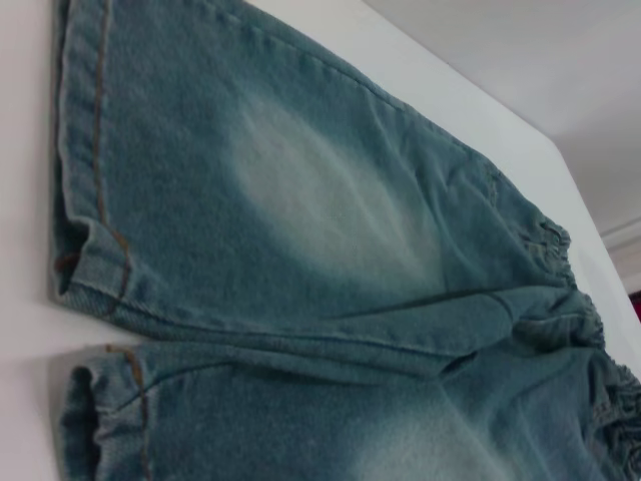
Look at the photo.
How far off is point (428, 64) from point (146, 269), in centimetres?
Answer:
44.1
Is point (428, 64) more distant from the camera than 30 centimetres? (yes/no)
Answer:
Yes
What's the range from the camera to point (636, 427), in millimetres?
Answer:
495
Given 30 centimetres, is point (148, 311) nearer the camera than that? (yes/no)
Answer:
Yes
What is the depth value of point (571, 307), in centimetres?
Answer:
45.3
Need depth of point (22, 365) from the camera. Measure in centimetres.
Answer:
16.5
